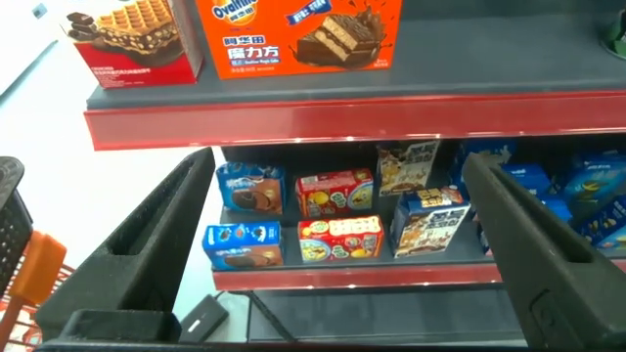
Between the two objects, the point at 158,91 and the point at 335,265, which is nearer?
the point at 158,91

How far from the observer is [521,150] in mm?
626

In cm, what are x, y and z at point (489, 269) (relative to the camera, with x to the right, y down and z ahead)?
(32.8, 16.4, 58.8)

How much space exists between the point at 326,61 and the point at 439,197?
0.307m

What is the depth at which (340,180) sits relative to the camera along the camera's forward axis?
0.598 meters

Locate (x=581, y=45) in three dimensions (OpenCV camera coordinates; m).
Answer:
(0.282, -0.142, 0.332)

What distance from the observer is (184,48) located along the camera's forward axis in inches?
10.82

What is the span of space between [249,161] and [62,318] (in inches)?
23.22

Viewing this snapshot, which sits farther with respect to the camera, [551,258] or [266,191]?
[266,191]

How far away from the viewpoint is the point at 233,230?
0.538 meters

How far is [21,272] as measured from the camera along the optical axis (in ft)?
1.060

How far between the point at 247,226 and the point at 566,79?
456mm

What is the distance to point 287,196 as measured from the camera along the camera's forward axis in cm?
66.2

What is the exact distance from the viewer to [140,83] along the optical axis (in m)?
0.296

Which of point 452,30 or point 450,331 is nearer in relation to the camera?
point 452,30

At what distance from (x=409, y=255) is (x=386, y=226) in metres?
0.071

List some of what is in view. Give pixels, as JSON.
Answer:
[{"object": "cart", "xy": [12, 225]}]

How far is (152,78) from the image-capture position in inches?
11.54
